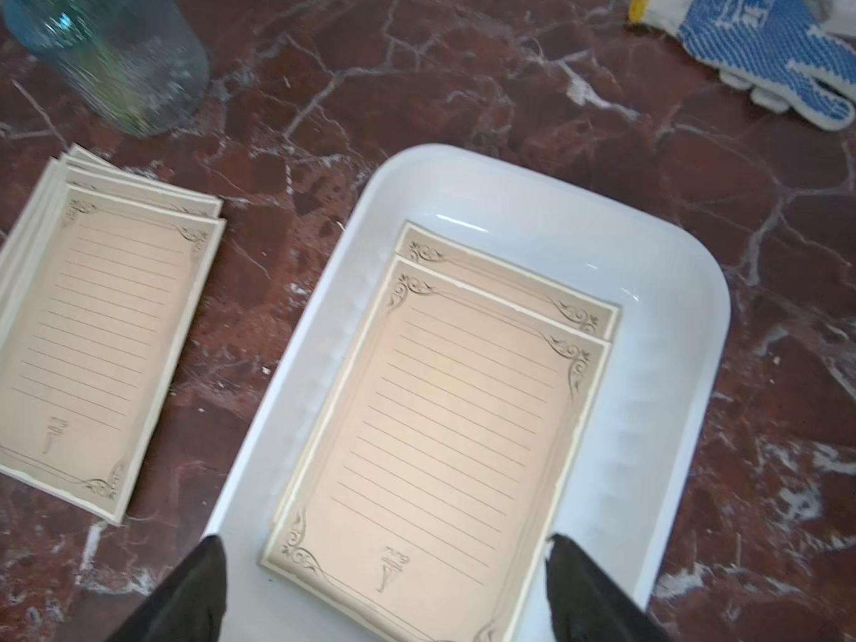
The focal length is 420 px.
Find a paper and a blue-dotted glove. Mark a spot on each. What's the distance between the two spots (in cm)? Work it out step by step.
Paper: pixel (420, 502), depth ≈ 32.4 cm
Blue-dotted glove: pixel (741, 22), depth ≈ 35.4 cm
Offset across the image ≈ 45.4 cm
Depth offset = 35.4 - 32.4 = 3.0 cm
Distance = √(offset across the image² + depth offset²) = √(45.4² + 3.0²) = 45.5 cm
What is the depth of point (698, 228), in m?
0.34
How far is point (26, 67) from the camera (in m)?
0.48
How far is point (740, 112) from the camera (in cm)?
35.9
